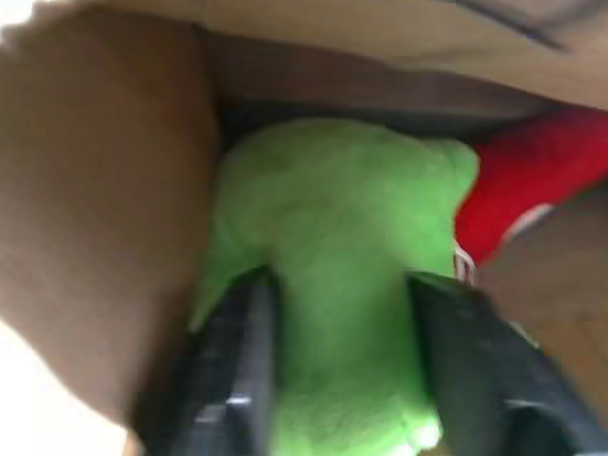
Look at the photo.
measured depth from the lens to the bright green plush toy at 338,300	0.095m
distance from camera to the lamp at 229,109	lamp not visible
